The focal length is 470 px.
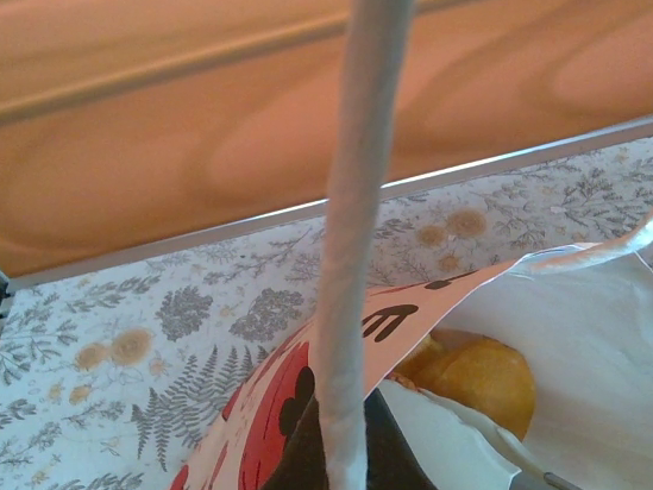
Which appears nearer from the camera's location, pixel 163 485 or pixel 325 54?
pixel 163 485

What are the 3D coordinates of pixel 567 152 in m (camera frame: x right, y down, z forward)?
(0.276, -0.105, 0.520)

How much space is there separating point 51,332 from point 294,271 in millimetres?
260

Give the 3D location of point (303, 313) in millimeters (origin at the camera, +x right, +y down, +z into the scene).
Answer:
(-21, 65, 445)

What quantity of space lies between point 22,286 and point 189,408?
307 millimetres

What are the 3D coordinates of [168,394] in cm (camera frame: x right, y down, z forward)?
(-14.0, 13.3, 41.5)

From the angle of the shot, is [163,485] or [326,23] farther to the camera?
[326,23]

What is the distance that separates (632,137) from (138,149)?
545 mm

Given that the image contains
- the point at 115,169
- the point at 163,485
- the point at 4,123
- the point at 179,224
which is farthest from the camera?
the point at 179,224

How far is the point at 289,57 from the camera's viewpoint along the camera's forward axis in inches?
17.19

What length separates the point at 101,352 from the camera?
17.96 inches

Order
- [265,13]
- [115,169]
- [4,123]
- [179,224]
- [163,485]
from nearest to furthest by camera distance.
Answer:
1. [163,485]
2. [265,13]
3. [4,123]
4. [115,169]
5. [179,224]

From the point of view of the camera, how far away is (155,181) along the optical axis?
0.51m

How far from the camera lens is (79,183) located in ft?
1.63

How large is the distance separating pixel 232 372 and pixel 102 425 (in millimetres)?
120

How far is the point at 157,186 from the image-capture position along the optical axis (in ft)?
1.69

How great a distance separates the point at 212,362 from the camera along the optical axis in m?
0.43

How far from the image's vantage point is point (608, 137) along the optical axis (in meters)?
0.53

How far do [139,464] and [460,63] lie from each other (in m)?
0.47

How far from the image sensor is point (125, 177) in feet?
1.64

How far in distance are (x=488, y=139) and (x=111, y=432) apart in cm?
49.3

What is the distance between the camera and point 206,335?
1.469 feet

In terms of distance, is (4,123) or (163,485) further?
(4,123)
